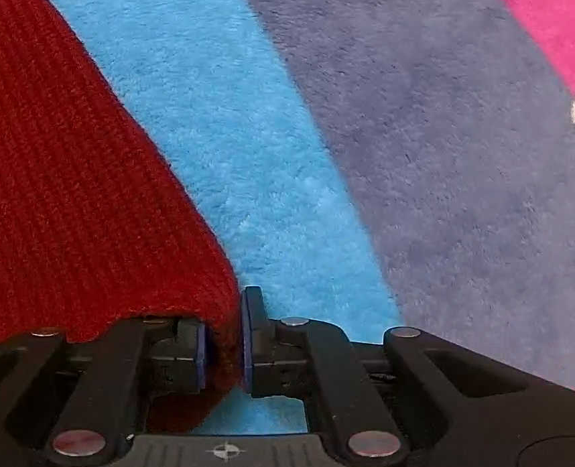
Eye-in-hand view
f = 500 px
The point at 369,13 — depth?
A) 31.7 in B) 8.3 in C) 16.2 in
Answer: B) 8.3 in
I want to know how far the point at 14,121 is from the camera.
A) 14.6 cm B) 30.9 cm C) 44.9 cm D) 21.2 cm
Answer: A) 14.6 cm
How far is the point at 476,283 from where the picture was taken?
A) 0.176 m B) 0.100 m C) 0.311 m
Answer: A) 0.176 m
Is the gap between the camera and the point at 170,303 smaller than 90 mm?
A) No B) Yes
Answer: A) No
